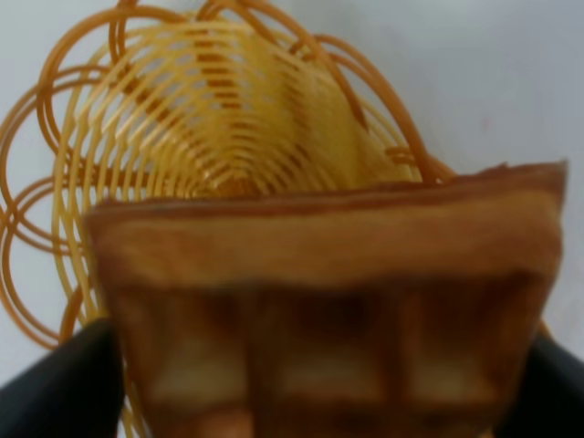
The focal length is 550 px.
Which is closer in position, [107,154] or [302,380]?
[302,380]

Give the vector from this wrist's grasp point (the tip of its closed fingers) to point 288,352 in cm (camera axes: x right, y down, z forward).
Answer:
(-0.3, -1.1, -4.0)

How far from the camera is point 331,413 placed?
8.2 cm

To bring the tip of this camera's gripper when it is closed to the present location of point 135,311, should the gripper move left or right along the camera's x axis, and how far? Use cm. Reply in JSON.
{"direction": "left", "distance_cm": 2.5}

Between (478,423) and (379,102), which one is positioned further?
(379,102)

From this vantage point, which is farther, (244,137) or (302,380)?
(244,137)

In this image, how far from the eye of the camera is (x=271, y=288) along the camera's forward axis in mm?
77

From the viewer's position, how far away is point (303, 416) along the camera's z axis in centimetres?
8.2

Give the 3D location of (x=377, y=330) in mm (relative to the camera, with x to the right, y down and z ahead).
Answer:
(12, 16, 78)

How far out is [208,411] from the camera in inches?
3.26

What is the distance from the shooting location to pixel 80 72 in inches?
6.61

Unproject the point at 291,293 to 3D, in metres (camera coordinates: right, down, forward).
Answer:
(0.000, 0.010, 0.077)

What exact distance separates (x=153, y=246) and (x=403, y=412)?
0.04 meters

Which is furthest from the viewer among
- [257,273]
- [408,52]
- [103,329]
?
[408,52]

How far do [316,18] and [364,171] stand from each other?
49 millimetres

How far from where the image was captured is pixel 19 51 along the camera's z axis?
0.18 metres

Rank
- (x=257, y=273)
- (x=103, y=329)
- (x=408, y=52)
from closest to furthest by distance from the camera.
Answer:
(x=257, y=273)
(x=103, y=329)
(x=408, y=52)

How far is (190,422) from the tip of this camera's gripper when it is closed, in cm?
4.1

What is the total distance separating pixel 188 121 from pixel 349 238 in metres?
0.11

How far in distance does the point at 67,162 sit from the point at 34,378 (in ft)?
0.31

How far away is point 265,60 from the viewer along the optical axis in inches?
6.23

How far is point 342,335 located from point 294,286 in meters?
0.01

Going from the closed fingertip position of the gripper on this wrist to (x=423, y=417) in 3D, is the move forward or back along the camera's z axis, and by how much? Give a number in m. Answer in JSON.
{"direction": "back", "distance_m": 0.038}

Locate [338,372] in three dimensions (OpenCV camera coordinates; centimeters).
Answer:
(0.7, 2.2, 8.1)

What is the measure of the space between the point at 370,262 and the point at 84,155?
125 millimetres

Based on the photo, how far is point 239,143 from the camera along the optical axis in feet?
0.56

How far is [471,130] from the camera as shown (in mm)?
162
